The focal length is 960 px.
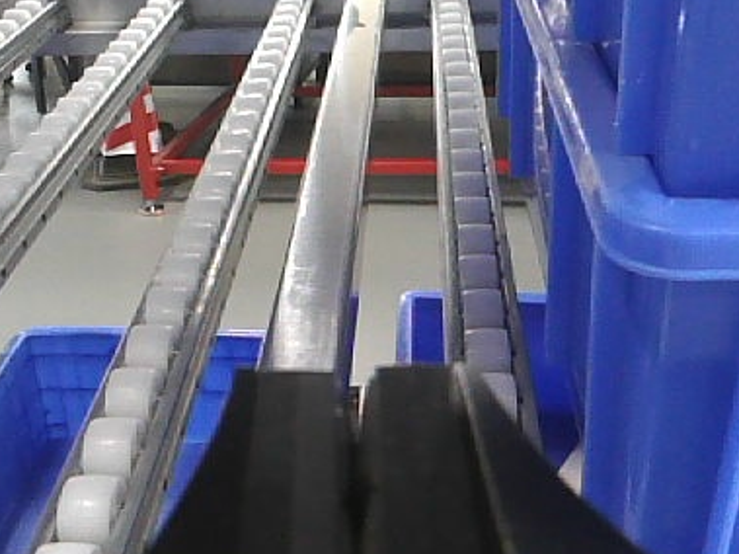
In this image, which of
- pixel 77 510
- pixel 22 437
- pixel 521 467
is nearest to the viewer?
pixel 521 467

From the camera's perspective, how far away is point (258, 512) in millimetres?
90

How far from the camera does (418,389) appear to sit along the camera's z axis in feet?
0.363

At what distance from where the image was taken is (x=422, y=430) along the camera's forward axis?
0.104 metres

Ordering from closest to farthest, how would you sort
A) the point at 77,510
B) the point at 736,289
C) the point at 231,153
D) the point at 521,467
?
1. the point at 521,467
2. the point at 736,289
3. the point at 77,510
4. the point at 231,153

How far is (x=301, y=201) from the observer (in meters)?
0.580

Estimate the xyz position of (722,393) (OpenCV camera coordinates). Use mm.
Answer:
(100, 32, 284)

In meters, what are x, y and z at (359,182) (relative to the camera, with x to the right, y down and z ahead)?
(-0.006, -0.060, 0.608)

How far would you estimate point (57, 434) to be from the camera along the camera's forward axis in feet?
4.210

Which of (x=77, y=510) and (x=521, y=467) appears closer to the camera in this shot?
(x=521, y=467)

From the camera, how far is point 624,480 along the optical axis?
12.66 inches

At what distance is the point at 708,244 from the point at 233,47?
1.008 meters

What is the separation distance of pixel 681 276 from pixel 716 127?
0.038 meters

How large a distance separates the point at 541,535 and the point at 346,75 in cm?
76.8

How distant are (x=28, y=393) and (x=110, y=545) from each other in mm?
879

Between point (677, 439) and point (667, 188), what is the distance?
3.36 inches

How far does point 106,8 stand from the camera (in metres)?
1.147

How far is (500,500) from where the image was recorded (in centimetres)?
9.0

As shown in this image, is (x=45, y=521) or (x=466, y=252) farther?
(x=466, y=252)

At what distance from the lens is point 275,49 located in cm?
96.5

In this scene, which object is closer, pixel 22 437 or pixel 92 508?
pixel 92 508

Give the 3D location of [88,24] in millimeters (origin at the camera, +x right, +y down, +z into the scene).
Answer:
(-345, -310, 1153)

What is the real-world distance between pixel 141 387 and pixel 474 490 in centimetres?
39.4
